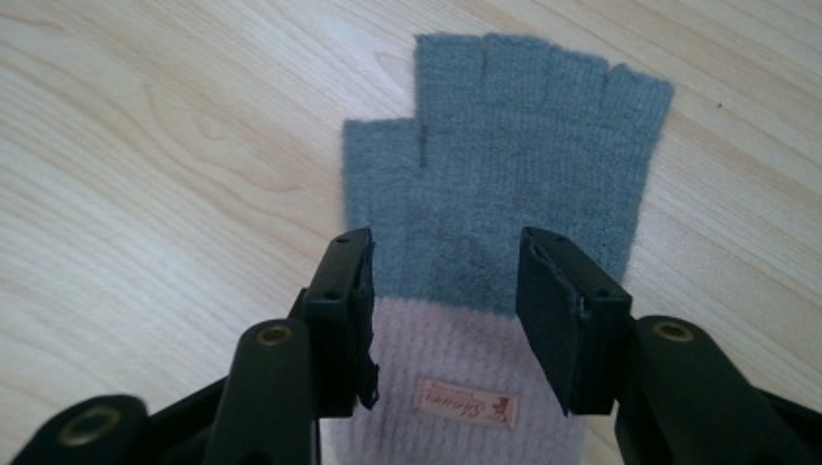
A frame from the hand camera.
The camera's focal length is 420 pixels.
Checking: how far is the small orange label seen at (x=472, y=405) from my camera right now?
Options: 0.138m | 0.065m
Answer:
0.138m
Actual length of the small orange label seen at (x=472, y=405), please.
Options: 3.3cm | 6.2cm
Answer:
3.3cm
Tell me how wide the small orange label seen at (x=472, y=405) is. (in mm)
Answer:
11mm
